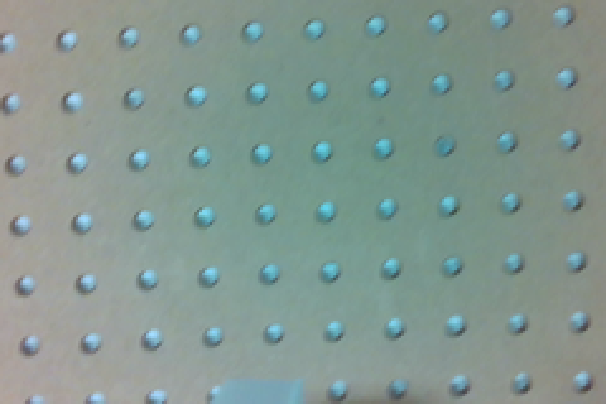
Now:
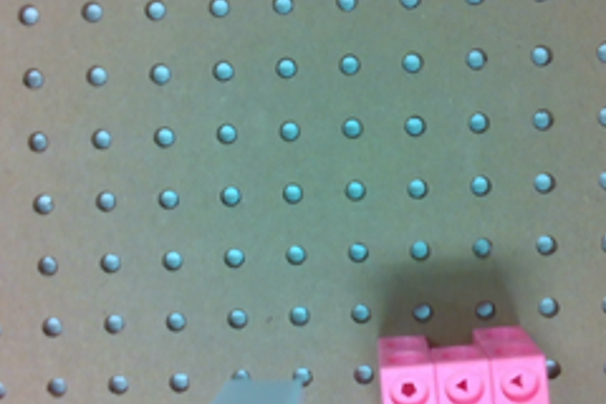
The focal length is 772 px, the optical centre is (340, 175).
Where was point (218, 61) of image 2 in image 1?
[144, 213]
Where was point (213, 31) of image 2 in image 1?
[139, 185]
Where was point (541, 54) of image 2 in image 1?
[448, 204]
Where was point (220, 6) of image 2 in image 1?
[146, 161]
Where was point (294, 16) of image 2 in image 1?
[215, 170]
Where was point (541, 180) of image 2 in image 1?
[453, 323]
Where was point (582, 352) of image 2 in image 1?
out of view
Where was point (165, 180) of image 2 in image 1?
[94, 326]
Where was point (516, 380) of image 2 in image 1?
out of view
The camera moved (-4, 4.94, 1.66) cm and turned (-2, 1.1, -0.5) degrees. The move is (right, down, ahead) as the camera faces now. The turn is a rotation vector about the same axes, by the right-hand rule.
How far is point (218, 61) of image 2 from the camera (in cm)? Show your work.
Match in image 1: (144, 213)
Lens distortion: small
Without the rotation = (144, 213) rotated by (2, -1.1, 0.5) degrees = (128, 184)
Parallax in y = 184 - 61 = 123 px
Pixels from centre = 184 - 175 = 9 px
Depth = (focal length * move down - pixels from centre * move ahead) / parallax = (772 * 4.94 - 9 * 1.66) / 123 = (3813.68 - 14.94) / 123 = 3798.74 / 123 = 30.9 cm
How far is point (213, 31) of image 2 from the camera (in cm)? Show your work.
Match in image 1: (139, 185)
Lens distortion: small
Without the rotation = (139, 185) rotated by (2, -1.1, 0.5) degrees = (123, 156)
Parallax in y = 156 - 31 = 125 px
Pixels from centre = 156 - 175 = -19 px
Depth = (focal length * move down - pixels from centre * move ahead) / parallax = (772 * 4.94 - (-19) * 1.66) / 125 = (3813.68 - (-31.54)) / 125 = 3845.22 / 125 = 30.8 cm
